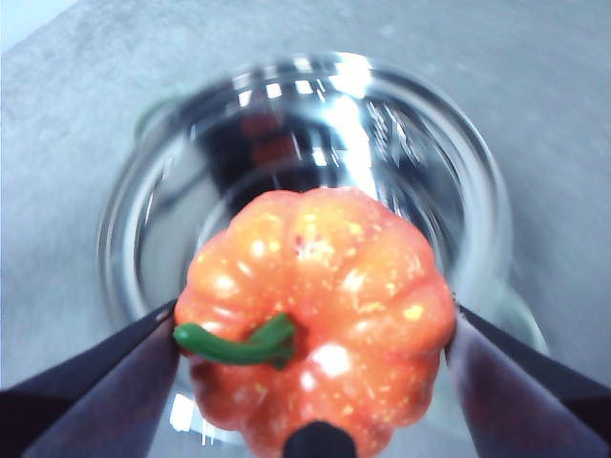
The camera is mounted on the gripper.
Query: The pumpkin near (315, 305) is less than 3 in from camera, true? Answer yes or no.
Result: No
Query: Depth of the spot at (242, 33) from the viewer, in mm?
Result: ~556 mm
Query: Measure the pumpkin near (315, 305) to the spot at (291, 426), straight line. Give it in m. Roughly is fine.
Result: ~0.03 m
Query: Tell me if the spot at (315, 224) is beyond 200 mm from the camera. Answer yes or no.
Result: No
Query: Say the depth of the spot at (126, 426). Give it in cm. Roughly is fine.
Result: ~10 cm
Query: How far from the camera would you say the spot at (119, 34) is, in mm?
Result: ~591 mm
